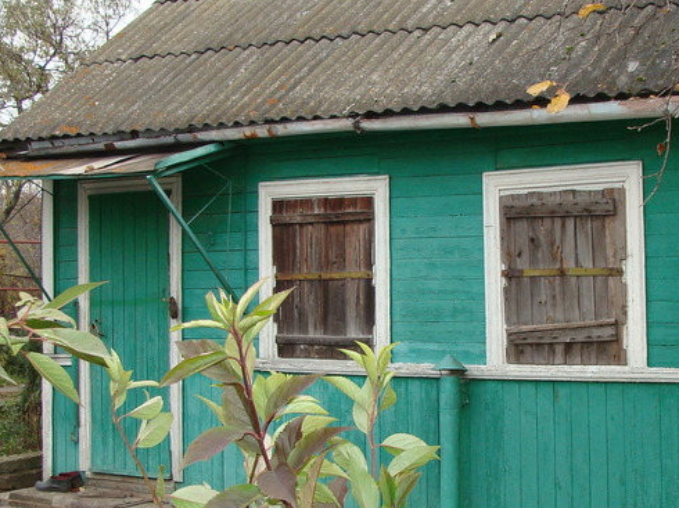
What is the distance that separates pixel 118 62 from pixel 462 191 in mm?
4100

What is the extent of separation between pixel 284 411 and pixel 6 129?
30.8 ft

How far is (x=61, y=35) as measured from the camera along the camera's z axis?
1003 inches

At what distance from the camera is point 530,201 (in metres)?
8.28

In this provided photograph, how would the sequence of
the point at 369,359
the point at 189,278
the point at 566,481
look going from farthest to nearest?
1. the point at 189,278
2. the point at 566,481
3. the point at 369,359

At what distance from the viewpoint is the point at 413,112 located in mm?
8435

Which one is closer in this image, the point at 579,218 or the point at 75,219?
the point at 579,218

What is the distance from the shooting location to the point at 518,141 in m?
8.32

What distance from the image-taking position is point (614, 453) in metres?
7.88

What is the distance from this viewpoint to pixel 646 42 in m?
8.13

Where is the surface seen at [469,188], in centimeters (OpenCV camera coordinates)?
(92, -46, 852)

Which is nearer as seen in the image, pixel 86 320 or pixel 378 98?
pixel 378 98

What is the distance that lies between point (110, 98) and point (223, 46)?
3.58 feet

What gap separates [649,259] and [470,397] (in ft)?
5.32

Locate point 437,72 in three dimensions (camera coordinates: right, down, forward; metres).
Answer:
(0.71, -1.32, 8.80)

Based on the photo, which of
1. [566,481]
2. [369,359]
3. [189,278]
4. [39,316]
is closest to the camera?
[39,316]

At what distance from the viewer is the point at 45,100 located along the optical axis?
1088 centimetres

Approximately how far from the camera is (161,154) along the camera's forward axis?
373 inches

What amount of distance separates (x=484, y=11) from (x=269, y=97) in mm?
1812

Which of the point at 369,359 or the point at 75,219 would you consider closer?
the point at 369,359

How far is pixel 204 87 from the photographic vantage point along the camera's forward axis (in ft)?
33.2

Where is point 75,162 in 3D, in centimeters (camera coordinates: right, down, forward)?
(-202, -70, 955)

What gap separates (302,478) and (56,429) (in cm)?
911
